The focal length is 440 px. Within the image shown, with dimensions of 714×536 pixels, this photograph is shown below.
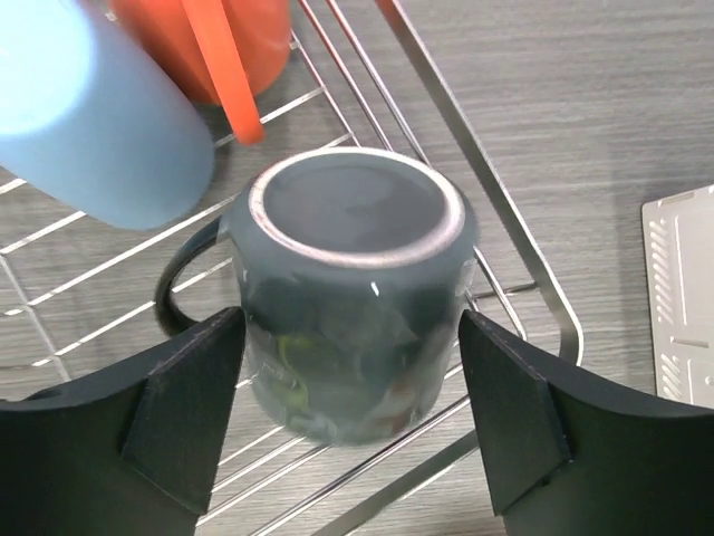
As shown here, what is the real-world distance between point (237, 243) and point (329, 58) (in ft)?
0.625

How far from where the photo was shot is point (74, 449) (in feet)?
0.198

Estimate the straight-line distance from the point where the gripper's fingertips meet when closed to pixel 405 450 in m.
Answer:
0.146

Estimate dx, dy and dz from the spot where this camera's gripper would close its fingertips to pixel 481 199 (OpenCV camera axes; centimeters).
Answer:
(7.8, -6.0, 11.8)

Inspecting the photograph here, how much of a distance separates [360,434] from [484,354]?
0.055 meters

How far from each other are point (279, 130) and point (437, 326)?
0.605 ft

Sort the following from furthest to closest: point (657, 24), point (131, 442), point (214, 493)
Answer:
point (657, 24) > point (214, 493) > point (131, 442)

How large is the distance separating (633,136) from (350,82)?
180 mm

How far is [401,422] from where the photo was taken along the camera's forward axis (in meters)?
0.149

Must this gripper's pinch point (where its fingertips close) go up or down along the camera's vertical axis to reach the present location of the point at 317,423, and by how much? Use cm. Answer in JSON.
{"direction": "down", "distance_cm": 3.4}

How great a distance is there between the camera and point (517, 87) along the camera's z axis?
0.272 m

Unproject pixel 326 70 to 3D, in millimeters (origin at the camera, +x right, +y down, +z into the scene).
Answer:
(-20, -122, 270)

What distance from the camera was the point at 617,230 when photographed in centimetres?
26.9

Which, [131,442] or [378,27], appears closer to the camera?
[131,442]

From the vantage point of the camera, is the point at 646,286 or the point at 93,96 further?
the point at 646,286

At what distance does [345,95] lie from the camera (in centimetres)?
26.9

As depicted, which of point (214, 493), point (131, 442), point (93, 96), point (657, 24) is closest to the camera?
point (131, 442)

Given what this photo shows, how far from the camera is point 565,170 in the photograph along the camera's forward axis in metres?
0.270

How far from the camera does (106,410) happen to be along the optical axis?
0.224 feet

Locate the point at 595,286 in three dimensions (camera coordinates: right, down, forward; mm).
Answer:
(145, 12, 267)

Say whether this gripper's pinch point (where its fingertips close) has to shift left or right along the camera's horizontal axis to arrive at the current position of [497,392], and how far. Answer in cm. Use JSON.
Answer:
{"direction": "right", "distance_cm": 3.7}

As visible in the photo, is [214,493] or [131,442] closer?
[131,442]

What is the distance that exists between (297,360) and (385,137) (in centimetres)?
17.6

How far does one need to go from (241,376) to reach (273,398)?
119mm

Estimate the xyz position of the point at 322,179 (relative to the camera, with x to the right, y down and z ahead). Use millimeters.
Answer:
(-11, -28, 140)

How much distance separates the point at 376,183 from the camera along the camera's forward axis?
14.0 cm

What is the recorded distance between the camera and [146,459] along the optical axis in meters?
0.081
